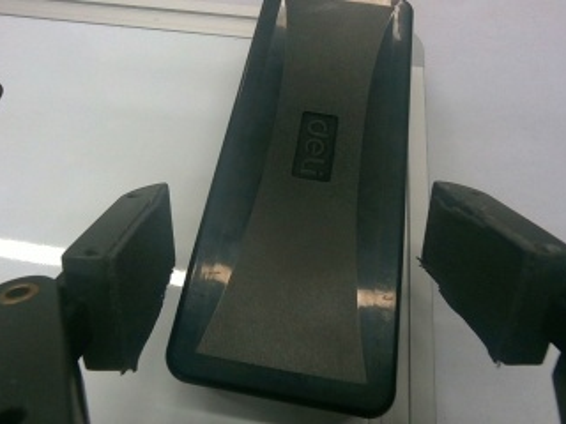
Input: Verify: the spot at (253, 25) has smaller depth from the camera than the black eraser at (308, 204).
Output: No.
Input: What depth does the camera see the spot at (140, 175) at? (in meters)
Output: 0.133 m.
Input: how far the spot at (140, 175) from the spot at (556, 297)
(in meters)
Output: 0.121 m.
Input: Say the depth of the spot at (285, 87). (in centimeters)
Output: 11.3 cm.
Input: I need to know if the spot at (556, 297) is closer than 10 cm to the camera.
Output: Yes.
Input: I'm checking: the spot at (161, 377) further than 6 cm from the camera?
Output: Yes.
